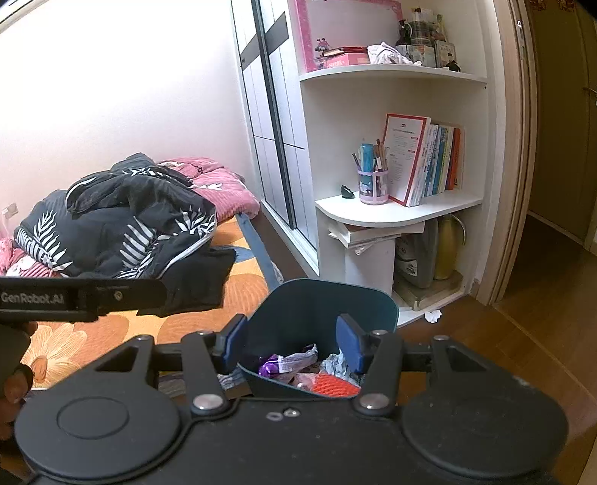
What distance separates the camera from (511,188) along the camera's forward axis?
75.0 cm

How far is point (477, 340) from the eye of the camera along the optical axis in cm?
82.2

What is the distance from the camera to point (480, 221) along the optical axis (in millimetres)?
890

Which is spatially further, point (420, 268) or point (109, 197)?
point (420, 268)

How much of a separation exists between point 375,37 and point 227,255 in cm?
87.9

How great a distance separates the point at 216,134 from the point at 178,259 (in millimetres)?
1437

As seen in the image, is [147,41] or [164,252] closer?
[164,252]

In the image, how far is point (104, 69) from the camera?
52.24 inches

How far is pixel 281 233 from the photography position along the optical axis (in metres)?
1.711

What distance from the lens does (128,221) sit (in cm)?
70.5

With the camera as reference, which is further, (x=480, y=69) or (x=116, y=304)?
(x=480, y=69)

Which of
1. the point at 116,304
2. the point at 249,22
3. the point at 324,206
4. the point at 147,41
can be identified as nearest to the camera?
the point at 116,304

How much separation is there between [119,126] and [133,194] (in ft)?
4.314

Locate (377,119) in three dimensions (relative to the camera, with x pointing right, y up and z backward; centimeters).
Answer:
(27.8, 43.5, -90.4)

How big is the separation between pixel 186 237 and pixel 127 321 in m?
0.267

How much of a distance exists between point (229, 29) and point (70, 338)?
2.019 m

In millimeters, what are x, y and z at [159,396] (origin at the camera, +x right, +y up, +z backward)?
(-32, -35, -52)

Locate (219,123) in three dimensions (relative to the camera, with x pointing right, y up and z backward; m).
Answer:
(-0.547, 0.834, -1.797)

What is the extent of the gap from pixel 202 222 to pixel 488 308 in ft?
3.615

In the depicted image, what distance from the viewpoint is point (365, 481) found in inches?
1.30

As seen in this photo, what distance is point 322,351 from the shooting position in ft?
1.935

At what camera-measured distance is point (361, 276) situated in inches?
38.21

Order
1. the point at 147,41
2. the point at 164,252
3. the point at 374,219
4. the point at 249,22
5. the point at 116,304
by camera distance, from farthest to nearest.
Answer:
the point at 147,41
the point at 249,22
the point at 374,219
the point at 164,252
the point at 116,304
